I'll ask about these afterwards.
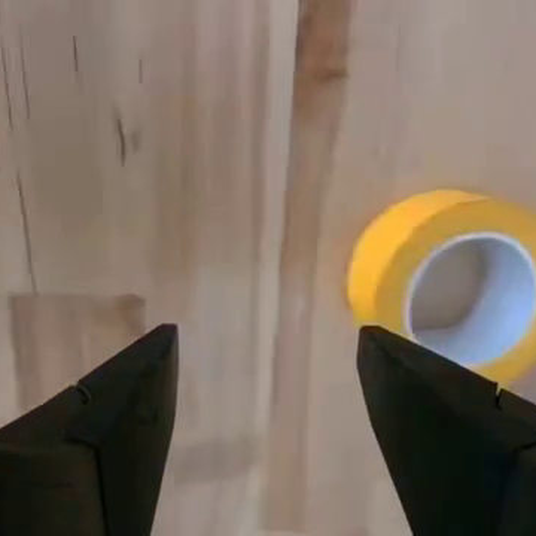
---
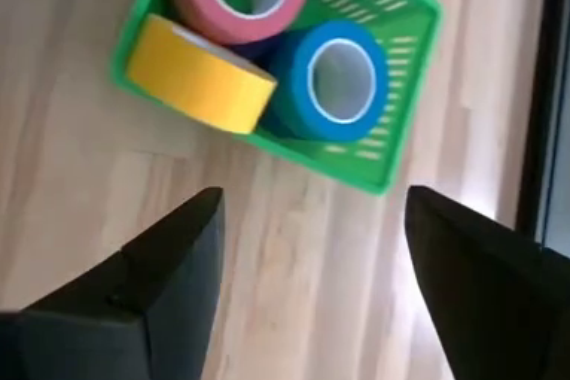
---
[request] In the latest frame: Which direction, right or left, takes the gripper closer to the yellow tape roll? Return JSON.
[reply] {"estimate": "left"}
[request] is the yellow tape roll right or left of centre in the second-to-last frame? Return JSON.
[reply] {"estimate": "right"}
